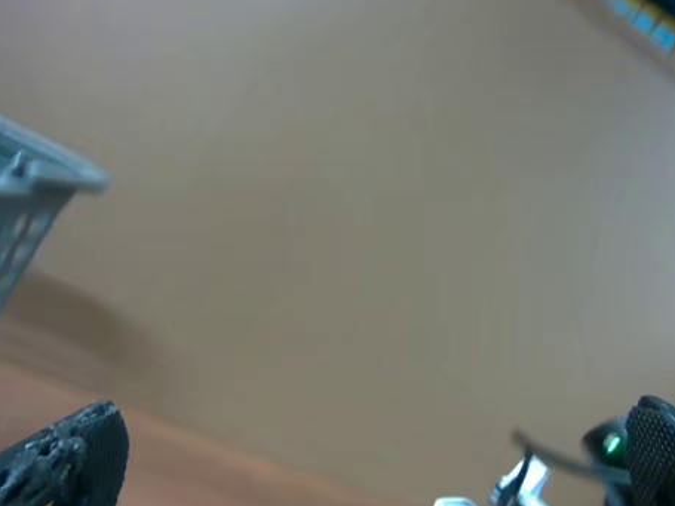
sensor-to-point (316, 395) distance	664 millimeters
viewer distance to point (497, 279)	664 millimeters
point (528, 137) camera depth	636 millimeters
